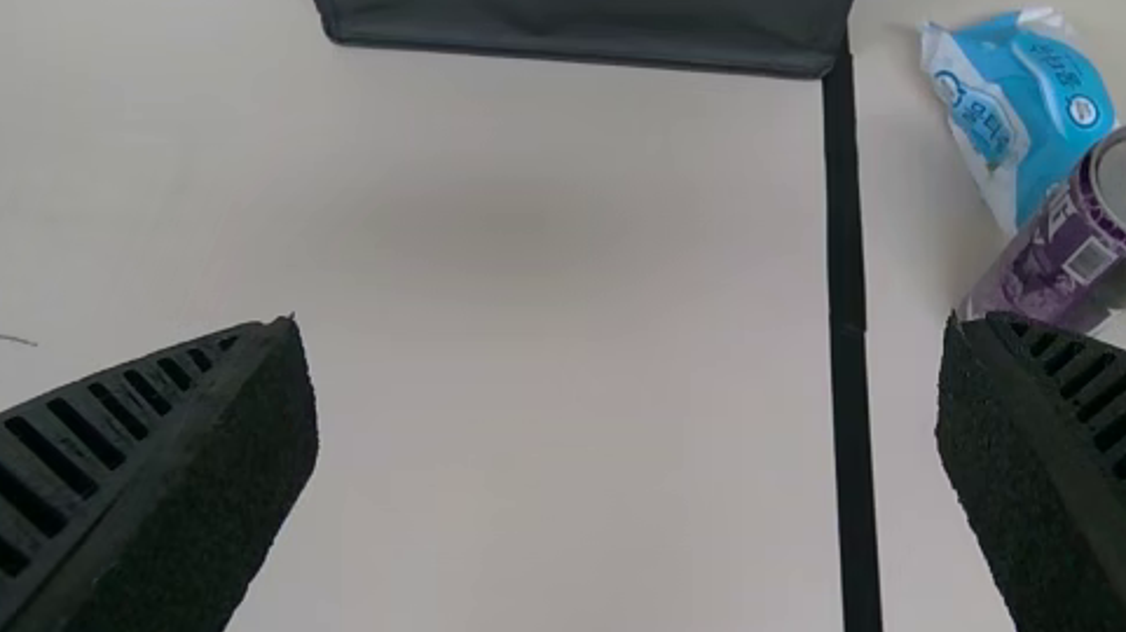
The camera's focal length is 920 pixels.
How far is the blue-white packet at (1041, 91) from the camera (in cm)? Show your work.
True span ~ 7.8 cm
Edge pixels: (955, 135), (1091, 67)
Span in the image = sqrt((1091 - 955)**2 + (135 - 67)**2) = 152 px
Distance = focal length * true span / span in the image = 920 * 7.8 / 152 = 47.2 cm
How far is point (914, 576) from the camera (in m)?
0.423
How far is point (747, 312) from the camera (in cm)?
47.2
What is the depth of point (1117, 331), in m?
0.482
